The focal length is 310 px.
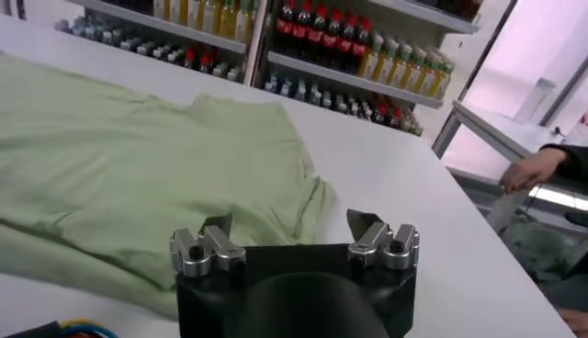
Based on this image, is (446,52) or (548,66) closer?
(446,52)

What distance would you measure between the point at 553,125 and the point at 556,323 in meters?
2.476

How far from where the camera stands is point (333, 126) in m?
0.624

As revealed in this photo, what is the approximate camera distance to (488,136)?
109.9 centimetres

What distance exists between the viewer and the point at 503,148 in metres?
1.019

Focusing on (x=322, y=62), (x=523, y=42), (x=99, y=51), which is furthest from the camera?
(x=523, y=42)

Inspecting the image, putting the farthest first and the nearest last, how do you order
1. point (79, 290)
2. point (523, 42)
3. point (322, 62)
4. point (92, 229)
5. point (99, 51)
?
point (523, 42) → point (322, 62) → point (99, 51) → point (92, 229) → point (79, 290)

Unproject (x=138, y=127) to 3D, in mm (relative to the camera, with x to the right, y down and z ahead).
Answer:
(-216, -61, 410)

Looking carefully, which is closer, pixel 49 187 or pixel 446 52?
pixel 49 187

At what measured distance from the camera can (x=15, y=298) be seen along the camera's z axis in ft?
0.667

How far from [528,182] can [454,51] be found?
97.5 centimetres

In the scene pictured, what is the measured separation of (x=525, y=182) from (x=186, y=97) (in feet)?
2.883

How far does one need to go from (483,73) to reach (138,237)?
2.393 m

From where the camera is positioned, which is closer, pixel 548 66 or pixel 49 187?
pixel 49 187

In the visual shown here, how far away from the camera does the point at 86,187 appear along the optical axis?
296 mm

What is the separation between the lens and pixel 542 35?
191.4 centimetres

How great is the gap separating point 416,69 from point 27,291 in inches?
60.79

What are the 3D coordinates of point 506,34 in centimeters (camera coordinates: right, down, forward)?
(133.4, -88.1, 192.5)

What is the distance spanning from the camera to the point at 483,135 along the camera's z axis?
113.3 cm

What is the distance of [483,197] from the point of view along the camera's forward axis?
2.420 metres

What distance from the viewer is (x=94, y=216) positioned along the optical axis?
0.880 feet

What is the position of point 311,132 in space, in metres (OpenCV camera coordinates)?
(0.027, -0.074, 0.564)

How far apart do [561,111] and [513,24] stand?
746 mm
